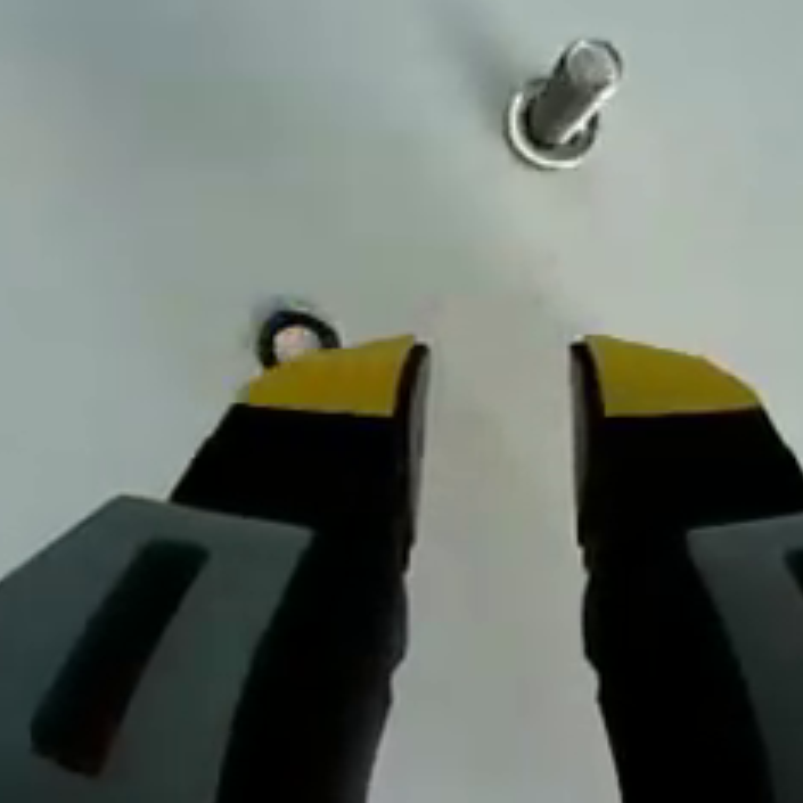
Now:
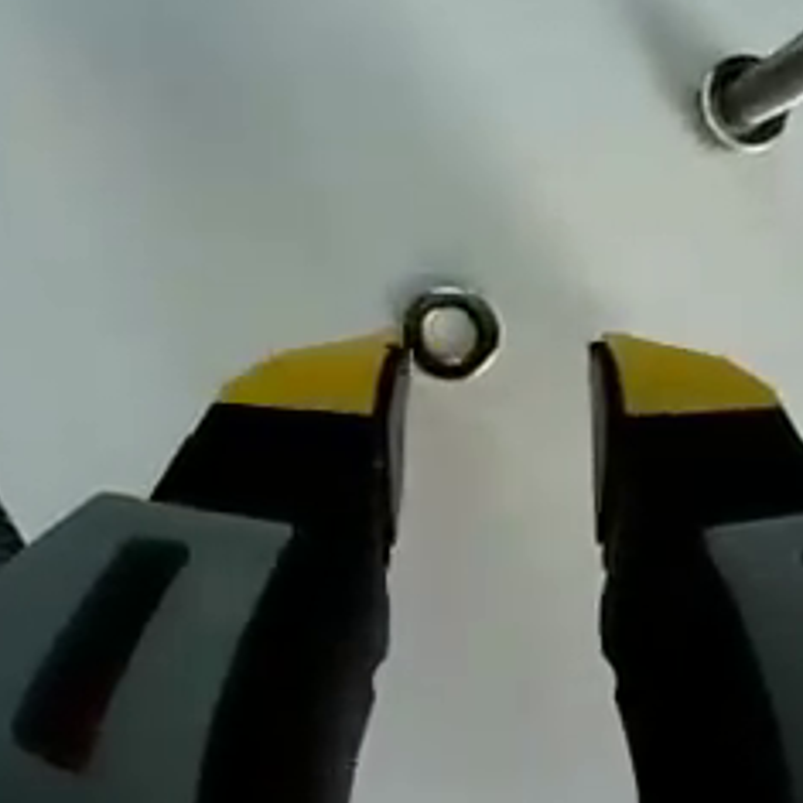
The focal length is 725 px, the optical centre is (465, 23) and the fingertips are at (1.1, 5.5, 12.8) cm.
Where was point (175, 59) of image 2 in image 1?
[56, 112]
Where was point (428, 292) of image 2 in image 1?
[280, 311]
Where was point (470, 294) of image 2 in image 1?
[314, 312]
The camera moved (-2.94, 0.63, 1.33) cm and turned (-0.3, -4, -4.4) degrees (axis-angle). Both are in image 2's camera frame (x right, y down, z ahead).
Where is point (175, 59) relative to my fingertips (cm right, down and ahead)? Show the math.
Match in image 1: (56, 112)
Lens distortion: too large to triangulate
Depth by eye ≈ 15.6 cm
Right of the camera ≈ -6.6 cm
Down from the camera ≈ 0.8 cm
Offset = (right, down, depth) - fingertips = (-6.6, 0.8, 15.6) - (1.1, 5.5, 12.8) = (-7.7, -4.7, 2.8) cm
Between the fingers? no
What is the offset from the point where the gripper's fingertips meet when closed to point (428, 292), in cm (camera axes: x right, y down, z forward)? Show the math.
Match in image 1: (280, 311)
Lens distortion: too large to triangulate
Depth by eye ≈ 13.9 cm
Right of the camera ≈ -0.7 cm
Down from the camera ≈ 5.4 cm
Offset = (right, down, depth) - fingertips = (-0.7, 5.4, 13.9) - (1.1, 5.5, 12.8) = (-1.8, -0.1, 1.1) cm
Between the fingers? maybe
